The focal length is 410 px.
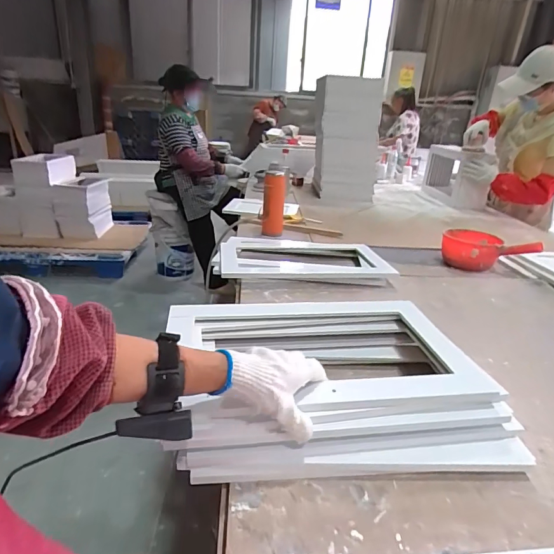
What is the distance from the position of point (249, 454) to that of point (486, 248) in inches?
36.85

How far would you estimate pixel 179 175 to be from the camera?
2.424 meters

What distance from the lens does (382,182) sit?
2.455 m

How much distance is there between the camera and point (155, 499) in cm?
123.5

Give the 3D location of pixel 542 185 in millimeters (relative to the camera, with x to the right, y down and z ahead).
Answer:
(1132, -389, 1734)

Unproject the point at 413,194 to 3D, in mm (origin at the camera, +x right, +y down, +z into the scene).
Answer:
(696, -418, 2069)

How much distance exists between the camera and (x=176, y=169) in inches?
93.03

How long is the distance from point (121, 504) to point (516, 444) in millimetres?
1074

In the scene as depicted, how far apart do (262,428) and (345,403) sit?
0.103 m

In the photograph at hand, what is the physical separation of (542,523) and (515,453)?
0.082 meters

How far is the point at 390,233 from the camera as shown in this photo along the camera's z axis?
5.198ft

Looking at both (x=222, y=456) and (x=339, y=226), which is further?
(x=339, y=226)

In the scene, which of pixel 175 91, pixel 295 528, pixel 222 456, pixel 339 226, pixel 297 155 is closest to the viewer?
pixel 295 528

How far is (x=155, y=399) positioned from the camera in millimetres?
384

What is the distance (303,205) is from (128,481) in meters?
1.208

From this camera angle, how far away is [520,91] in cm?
173.8

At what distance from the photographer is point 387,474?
1.591 feet

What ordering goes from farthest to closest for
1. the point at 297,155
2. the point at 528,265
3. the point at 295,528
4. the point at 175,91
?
the point at 175,91
the point at 297,155
the point at 528,265
the point at 295,528

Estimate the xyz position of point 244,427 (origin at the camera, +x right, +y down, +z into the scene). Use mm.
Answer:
(-36, 168, 454)

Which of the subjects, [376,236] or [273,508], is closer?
[273,508]

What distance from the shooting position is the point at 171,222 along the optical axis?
247.9cm

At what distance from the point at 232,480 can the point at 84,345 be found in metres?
0.248

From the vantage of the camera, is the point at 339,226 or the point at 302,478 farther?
the point at 339,226
